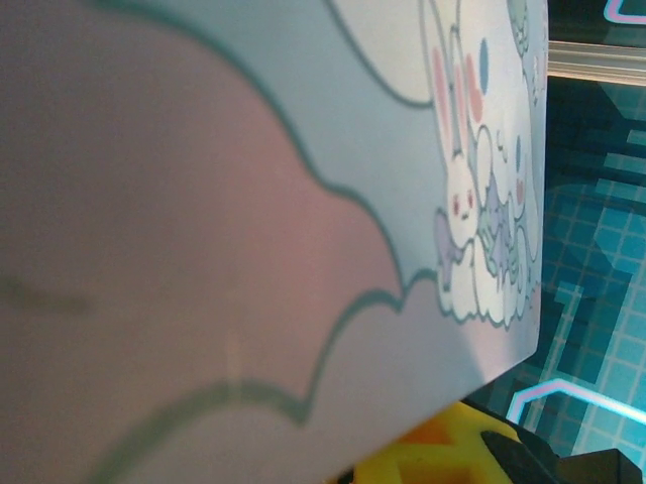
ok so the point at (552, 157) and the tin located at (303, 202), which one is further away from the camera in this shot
point at (552, 157)

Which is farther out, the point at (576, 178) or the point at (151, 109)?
point at (576, 178)

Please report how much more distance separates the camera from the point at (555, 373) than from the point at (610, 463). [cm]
49.0

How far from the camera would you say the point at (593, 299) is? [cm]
59.6

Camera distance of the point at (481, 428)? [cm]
6.3

